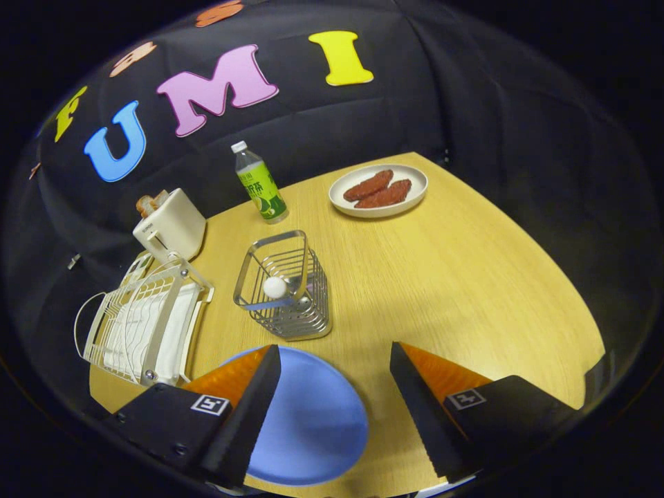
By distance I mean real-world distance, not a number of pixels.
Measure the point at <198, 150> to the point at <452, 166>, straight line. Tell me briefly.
Straight line: 92 cm.

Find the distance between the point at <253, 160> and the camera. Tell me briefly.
Around 40 cm.

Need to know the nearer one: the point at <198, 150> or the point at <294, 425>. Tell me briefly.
Going with the point at <294, 425>.

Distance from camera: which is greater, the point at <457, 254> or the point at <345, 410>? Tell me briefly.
The point at <457, 254> is deeper.

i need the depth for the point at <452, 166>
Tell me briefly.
I'd estimate 75 cm.

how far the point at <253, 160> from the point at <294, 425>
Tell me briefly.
It's about 49 cm.

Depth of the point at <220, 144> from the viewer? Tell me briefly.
I'd estimate 57 cm.

